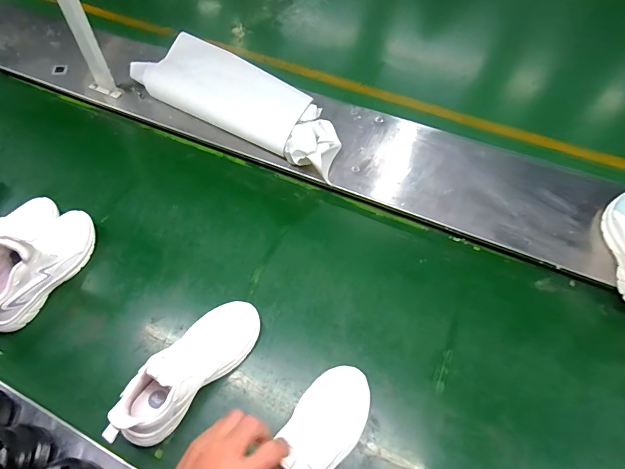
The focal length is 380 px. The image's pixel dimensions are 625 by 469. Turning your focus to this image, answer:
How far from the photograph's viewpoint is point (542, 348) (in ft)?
2.27

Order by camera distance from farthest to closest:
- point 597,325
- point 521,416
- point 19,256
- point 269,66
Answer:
point 269,66
point 597,325
point 521,416
point 19,256

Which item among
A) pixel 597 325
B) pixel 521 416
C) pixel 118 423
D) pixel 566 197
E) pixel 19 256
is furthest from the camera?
pixel 566 197

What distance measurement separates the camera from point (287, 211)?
0.76m

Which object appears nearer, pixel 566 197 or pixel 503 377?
pixel 503 377

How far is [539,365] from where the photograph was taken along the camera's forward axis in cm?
67.7

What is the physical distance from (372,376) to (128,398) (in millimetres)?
368

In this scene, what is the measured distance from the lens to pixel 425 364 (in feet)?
2.12

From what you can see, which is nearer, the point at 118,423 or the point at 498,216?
the point at 118,423

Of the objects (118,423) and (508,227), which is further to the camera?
(508,227)

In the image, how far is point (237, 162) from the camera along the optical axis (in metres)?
0.81

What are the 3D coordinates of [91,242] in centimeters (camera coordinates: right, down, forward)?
(-41.6, 1.5, 67.1)

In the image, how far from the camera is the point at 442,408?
2.017 ft

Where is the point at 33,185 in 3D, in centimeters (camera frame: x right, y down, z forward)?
(-59.4, -10.4, 74.3)

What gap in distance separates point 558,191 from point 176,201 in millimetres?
759

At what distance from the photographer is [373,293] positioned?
0.69 metres

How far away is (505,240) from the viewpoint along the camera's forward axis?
74.1 cm

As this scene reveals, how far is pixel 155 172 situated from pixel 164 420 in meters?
0.48

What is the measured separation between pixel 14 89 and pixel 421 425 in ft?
3.96

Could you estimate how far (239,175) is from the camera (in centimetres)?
79.1

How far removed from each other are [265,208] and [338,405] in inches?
14.88

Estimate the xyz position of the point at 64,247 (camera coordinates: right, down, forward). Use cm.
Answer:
(-44.1, 2.4, 62.9)

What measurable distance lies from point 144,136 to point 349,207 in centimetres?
48.6
